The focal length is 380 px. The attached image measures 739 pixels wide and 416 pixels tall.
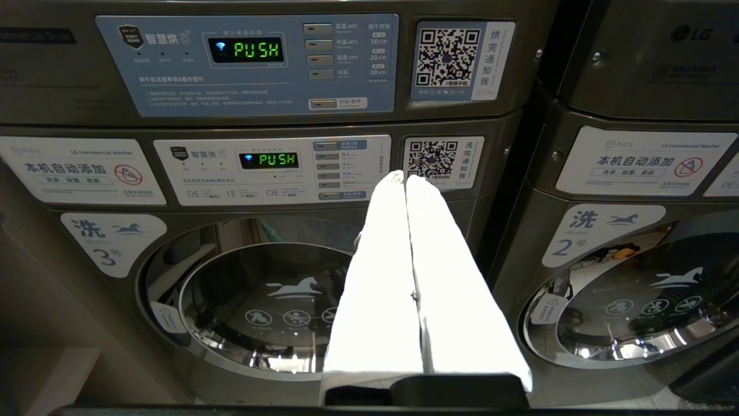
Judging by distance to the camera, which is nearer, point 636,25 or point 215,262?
point 636,25

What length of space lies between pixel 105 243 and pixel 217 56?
38.4 cm

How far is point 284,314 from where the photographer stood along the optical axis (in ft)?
2.47

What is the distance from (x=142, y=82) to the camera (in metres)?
0.40

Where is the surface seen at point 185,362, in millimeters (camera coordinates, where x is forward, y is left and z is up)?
(906, 445, -359)

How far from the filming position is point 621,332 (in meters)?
0.86

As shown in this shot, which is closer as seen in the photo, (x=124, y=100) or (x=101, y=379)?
(x=124, y=100)

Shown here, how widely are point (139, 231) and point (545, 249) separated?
645 millimetres

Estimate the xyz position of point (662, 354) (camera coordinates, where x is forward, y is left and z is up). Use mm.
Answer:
(907, -699, -341)

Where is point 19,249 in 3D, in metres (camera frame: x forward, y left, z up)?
(0.616, 0.575, -0.061)

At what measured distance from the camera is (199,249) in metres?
0.60

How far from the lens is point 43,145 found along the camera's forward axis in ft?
1.49

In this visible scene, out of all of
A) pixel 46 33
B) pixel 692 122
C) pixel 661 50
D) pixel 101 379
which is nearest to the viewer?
pixel 46 33

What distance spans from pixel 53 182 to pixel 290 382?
685 mm

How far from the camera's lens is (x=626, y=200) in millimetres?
559

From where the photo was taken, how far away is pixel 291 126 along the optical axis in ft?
1.46

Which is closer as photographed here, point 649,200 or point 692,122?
point 692,122

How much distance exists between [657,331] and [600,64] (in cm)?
73.7

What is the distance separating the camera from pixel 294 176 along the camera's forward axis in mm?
493

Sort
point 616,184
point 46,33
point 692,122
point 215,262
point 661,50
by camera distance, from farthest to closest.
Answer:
1. point 215,262
2. point 616,184
3. point 692,122
4. point 661,50
5. point 46,33

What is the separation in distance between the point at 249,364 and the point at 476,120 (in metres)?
0.73

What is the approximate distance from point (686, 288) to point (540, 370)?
1.247 ft

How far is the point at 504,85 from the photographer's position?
1.422ft
